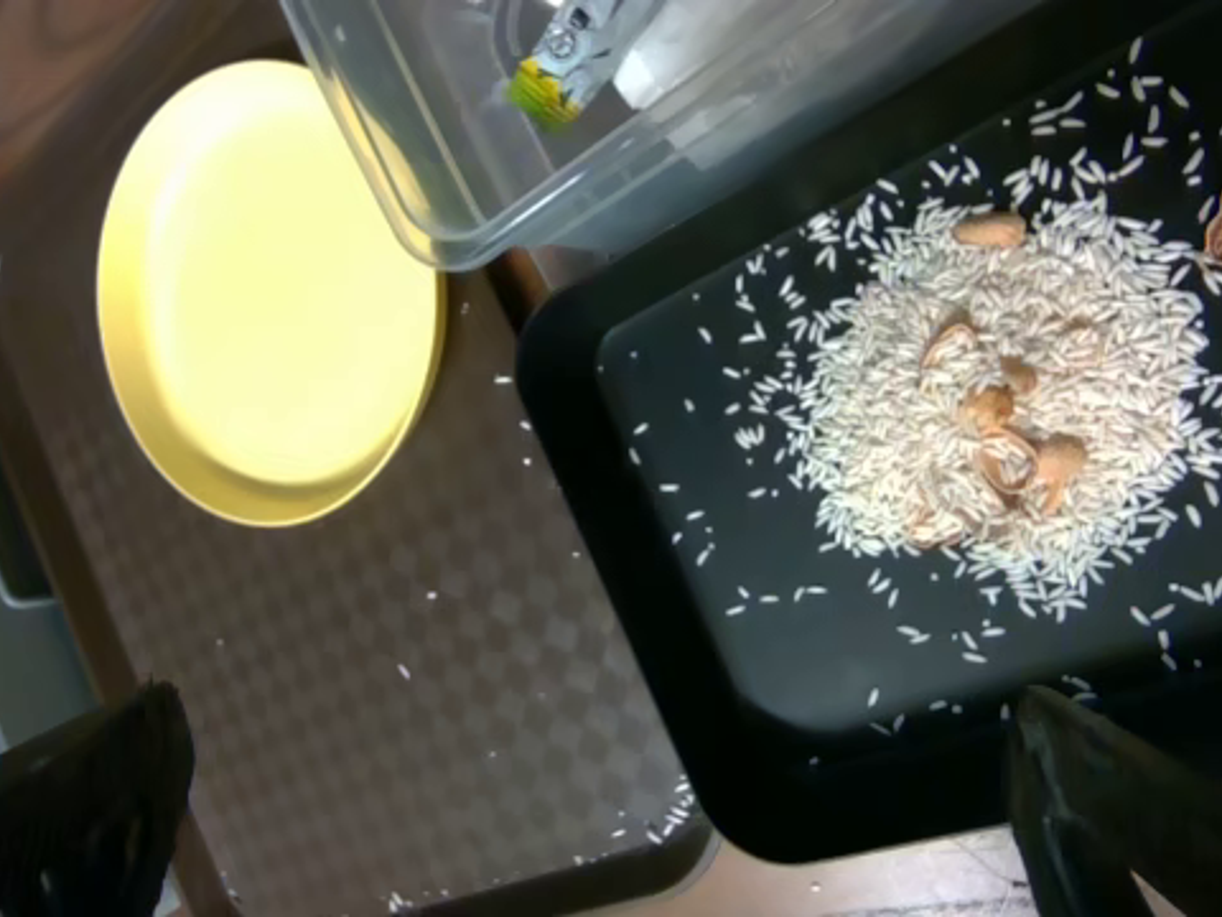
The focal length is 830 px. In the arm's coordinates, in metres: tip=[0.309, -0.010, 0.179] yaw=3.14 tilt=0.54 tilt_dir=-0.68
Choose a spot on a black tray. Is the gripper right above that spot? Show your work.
Black tray: pixel (815, 788)
Spot straight below the gripper: (834, 512)
Error right in the image: about -0.003 m
Error up in the image: about -0.091 m
Image right, in the arm's axes = (cos(yaw), sin(yaw)) = (cos(3.14), sin(3.14)) = (-1.000, 0.002)
Image up, in the arm's axes = (-sin(yaw), cos(yaw)) = (-0.002, -1.000)
Move = error right * image right + error up * image up = -0.003 * (-1.000, 0.002) + (-0.091) * (-0.002, -1.000) = (0.003, 0.091) m
Target = tip + move = (0.309, -0.010) + (0.003, 0.091) = (0.312, 0.081) m
Length of the move = sqrt(0.003^2 + 0.091^2) = 0.091 m
Lined up (within 0.02 m)? 0.091 >= 0.02, so no
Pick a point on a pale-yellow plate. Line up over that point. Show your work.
Pale-yellow plate: pixel (268, 301)
Spot straight below the gripper: (834, 512)
Error right in the image: about -0.235 m
Error up in the image: about 0.074 m
Image right, in the arm's axes = (cos(yaw), sin(yaw)) = (cos(3.14), sin(3.14)) = (-1.000, 0.002)
Image up, in the arm's axes = (-sin(yaw), cos(yaw)) = (-0.002, -1.000)
Move = error right * image right + error up * image up = -0.235 * (-1.000, 0.002) + 0.074 * (-0.002, -1.000) = (0.235, -0.074) m
Target = tip + move = (0.309, -0.010) + (0.235, -0.074) = (0.544, -0.084) m
Length of the move = sqrt(0.235^2 + (-0.074)^2) = 0.246 m
Lined up already (within 0.02 m)? 0.246 >= 0.02, so no
